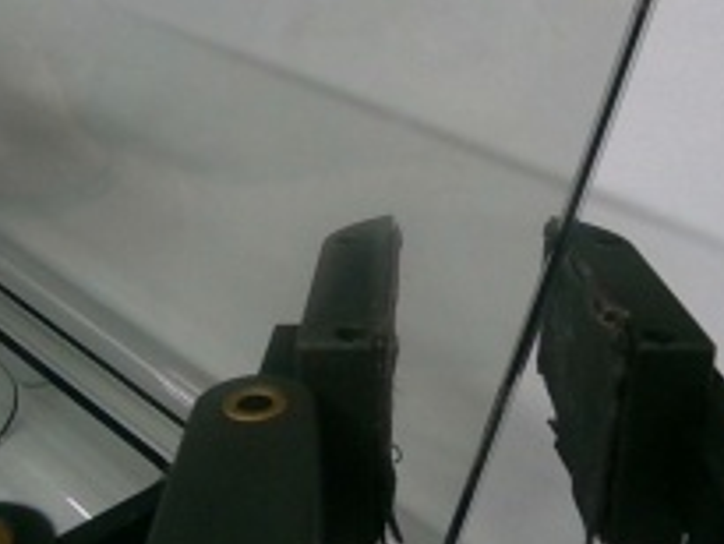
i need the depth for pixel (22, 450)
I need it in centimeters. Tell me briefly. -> Around 19.1 cm.
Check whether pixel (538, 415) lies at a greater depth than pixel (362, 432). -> Yes
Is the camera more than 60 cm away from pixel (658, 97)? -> No
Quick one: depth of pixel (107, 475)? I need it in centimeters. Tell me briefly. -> Pixel (107, 475) sits about 18.4 cm away.
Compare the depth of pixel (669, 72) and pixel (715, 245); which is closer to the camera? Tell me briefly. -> Pixel (715, 245) sits closer.
